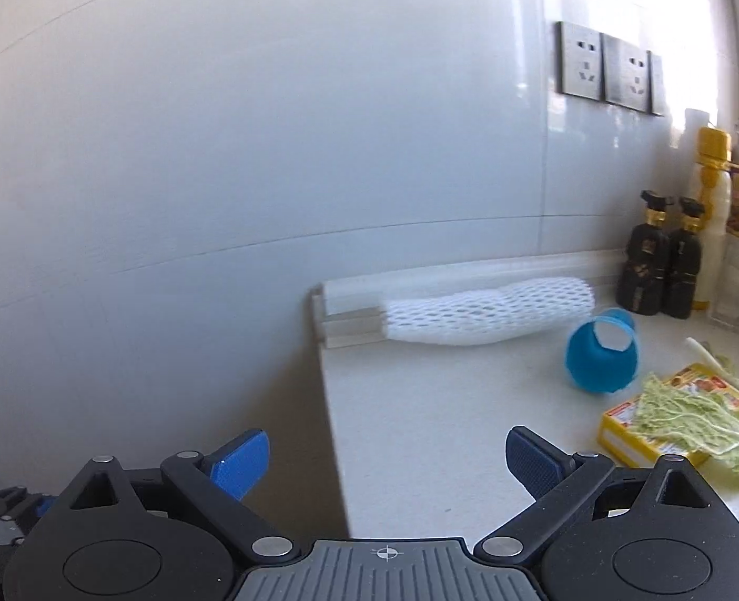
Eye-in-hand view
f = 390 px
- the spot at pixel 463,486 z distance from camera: 22.5 centimetres
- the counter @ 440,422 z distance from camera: 28.2 centimetres
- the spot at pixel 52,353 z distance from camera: 33.8 centimetres
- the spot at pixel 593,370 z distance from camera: 27.8 centimetres
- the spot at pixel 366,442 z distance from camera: 27.0 centimetres
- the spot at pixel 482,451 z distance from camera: 25.0 centimetres
